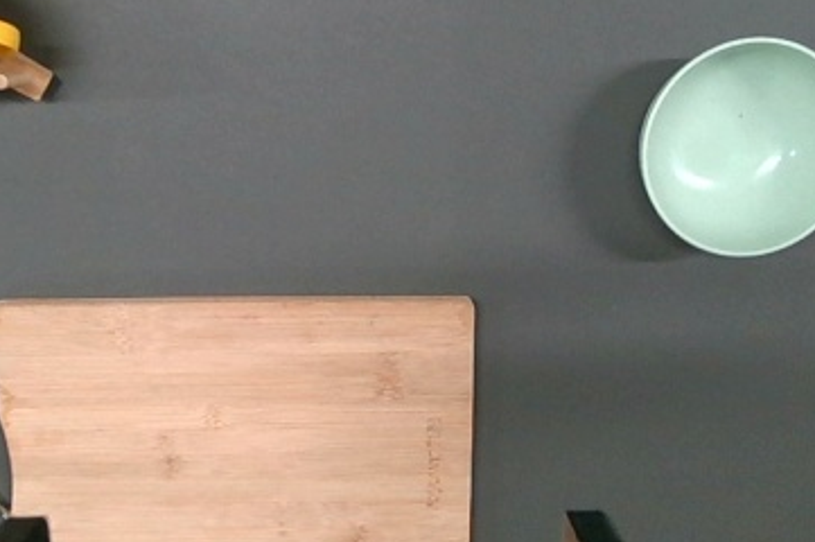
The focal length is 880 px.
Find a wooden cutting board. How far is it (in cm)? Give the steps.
Position in the image: (220, 455)
Endpoints: (10, 456), (470, 456)
Size in pixels = 470 − 10 = 460 px
Actual size ≈ 32.5 cm
Distance = focal length × actual size / size in pixels = 880 × 32.5 / 460 = 62.2 cm
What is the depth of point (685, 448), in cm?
63.3
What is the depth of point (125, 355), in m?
0.599
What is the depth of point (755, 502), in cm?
64.2
